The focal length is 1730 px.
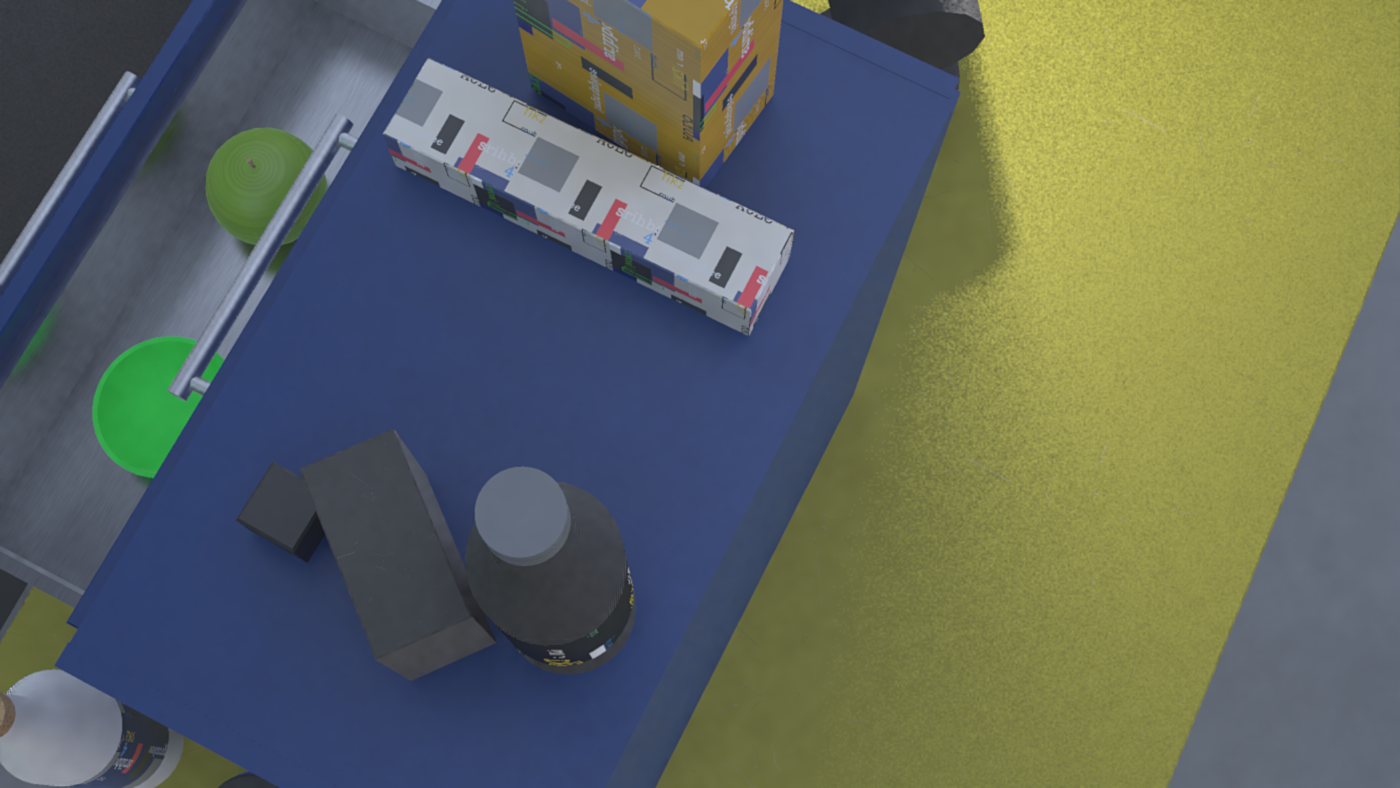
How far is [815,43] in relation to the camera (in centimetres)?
85.6

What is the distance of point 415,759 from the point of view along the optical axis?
0.767 meters

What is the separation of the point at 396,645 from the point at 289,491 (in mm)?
113

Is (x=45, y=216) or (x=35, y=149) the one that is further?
(x=35, y=149)

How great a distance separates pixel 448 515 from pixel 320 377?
0.091 metres

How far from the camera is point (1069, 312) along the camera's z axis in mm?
1433

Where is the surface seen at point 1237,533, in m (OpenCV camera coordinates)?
(0.431, 0.112, 1.386)

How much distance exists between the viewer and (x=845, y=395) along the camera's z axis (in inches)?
49.67

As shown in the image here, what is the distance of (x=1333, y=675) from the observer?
2059 millimetres

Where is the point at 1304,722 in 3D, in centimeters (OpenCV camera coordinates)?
(71.5, 38.9, 204.5)

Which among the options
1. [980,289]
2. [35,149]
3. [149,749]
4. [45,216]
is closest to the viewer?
[45,216]

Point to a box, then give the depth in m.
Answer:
[396, 556], 0.699 m

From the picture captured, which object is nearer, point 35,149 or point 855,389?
point 855,389

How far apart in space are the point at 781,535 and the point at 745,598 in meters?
0.105

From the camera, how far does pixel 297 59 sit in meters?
1.099

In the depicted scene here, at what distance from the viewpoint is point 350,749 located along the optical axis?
0.768m

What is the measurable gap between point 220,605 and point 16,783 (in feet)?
4.639

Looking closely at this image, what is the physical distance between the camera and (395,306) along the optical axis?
0.820 metres

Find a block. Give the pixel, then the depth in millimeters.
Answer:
(283, 513), 764 millimeters
